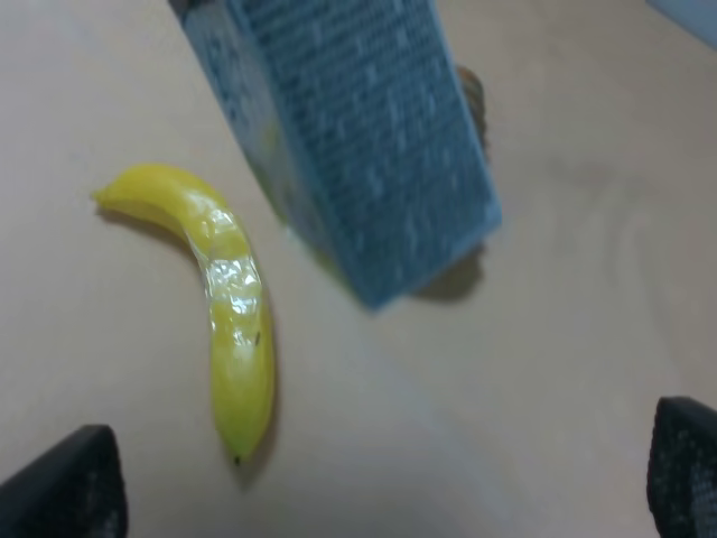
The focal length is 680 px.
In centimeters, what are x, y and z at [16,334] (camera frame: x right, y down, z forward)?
(-18.7, 3.5, 37.4)

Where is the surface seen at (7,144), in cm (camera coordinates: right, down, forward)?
(-22.4, -8.0, 43.7)

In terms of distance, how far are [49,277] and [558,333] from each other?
304 millimetres

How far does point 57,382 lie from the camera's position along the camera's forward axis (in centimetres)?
36.5

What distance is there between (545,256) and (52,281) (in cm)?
30.4

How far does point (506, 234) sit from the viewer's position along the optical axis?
17.99 inches

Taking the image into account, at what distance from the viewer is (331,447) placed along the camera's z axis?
0.37 m

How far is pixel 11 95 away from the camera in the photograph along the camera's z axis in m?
0.46

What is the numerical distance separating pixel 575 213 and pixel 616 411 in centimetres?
14.1

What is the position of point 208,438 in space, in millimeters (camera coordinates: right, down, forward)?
(-80, 89, 361)

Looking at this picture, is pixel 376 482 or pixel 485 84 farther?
pixel 485 84

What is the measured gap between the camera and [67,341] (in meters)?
0.38

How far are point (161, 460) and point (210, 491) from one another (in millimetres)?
30

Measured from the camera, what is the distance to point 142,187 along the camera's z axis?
0.39 metres

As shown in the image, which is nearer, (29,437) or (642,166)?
(29,437)

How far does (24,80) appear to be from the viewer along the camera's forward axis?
46.4 centimetres

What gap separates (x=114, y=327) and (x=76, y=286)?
1.39 inches

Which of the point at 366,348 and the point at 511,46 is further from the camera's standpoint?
the point at 511,46

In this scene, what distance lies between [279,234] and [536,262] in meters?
0.17

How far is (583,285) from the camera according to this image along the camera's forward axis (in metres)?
0.44

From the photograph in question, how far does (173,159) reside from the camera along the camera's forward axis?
1.472ft
